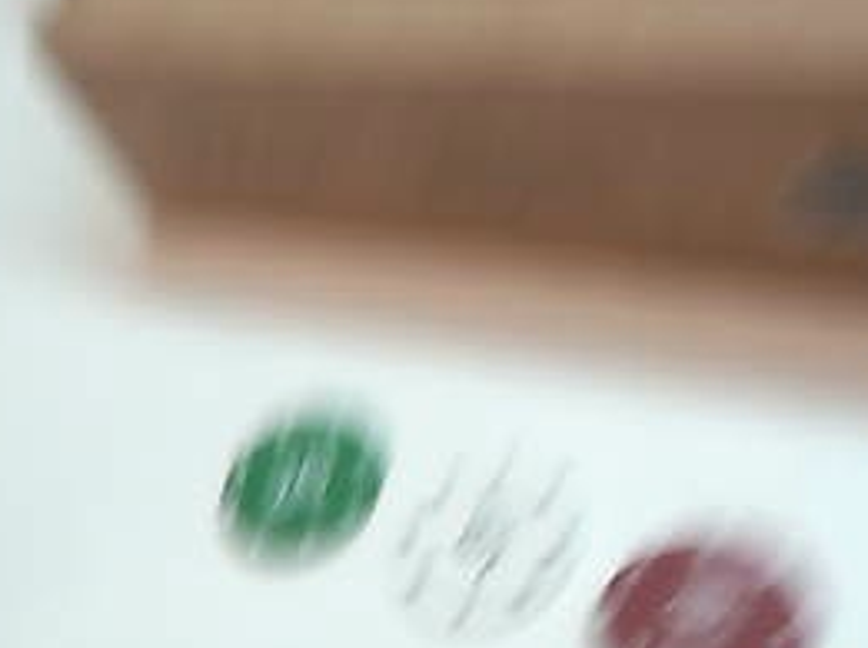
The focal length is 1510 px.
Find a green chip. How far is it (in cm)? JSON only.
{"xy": [297, 496], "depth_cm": 33.9}
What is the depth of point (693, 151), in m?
0.286
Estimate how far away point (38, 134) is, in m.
0.472
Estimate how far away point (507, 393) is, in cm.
33.3
